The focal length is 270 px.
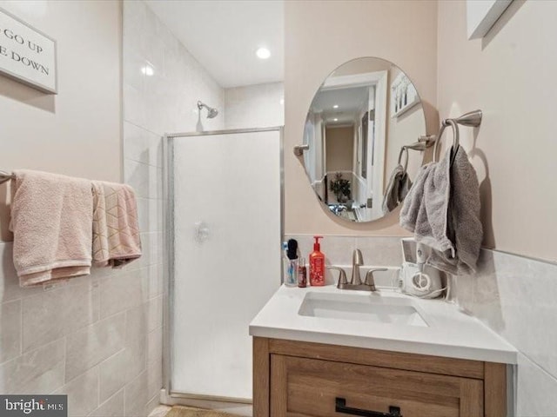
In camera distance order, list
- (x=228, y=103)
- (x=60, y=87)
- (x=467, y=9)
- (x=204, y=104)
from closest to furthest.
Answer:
(x=467, y=9)
(x=60, y=87)
(x=204, y=104)
(x=228, y=103)

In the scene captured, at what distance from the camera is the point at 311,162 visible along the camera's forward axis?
1.34m

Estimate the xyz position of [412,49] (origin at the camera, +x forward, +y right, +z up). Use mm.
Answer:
(1250, 626, 743)

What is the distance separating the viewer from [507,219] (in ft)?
2.28

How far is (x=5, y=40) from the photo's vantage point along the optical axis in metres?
0.84

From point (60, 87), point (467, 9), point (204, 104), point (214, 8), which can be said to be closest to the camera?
point (467, 9)

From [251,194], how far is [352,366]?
0.98 metres

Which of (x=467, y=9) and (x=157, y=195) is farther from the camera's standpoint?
(x=157, y=195)

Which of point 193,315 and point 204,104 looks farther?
point 204,104

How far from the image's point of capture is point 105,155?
4.06 ft

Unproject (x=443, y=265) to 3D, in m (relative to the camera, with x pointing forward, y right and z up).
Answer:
(0.88, 0.54, -0.19)

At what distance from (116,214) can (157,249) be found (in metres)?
0.49

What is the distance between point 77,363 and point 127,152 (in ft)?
3.13

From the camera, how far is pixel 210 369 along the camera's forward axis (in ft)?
5.09

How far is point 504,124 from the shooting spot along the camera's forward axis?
71cm

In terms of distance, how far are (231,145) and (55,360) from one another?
1203 millimetres

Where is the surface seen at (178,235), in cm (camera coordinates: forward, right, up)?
(160, -60, -16)

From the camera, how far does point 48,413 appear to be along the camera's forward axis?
96 cm

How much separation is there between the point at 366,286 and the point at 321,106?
875mm

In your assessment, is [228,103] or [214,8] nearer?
[214,8]

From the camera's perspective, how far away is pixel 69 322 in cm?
105

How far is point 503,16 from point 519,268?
650 mm

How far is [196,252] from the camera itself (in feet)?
5.15
